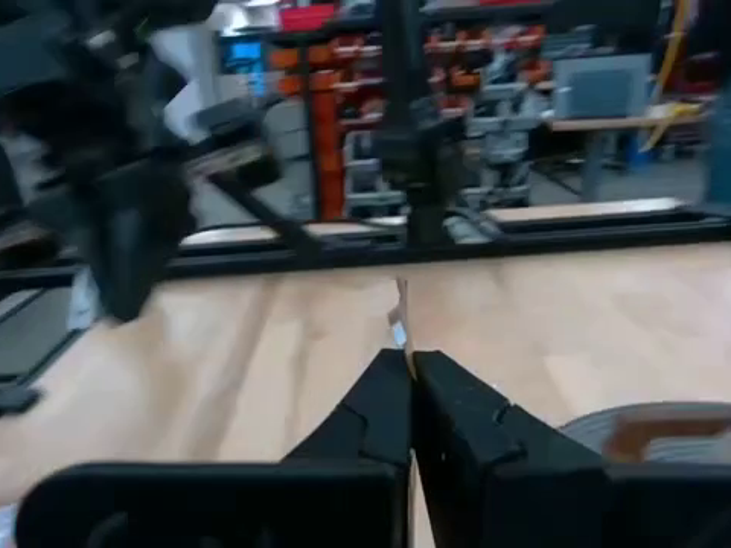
Input: Is pixel (346, 98) in excess of 600 cm from the lens?
Output: no
Input: Looking at this photo, what's the depth of pixel (375, 468)? Roughly is fine.
Output: 4 cm
Input: How far from the camera would you say pixel (86, 299) is? Roughly is fine.
Output: 50 cm
Input: For this image, determine the depth of pixel (407, 61). Roughly is fine.
Output: 50 cm
Input: Where along the depth axis is pixel (185, 334), counting from the camera? Roughly is fine.
Output: 46 cm
Input: What distance is pixel (61, 133) from the camera at? Roughly is fine.
Output: 25 cm
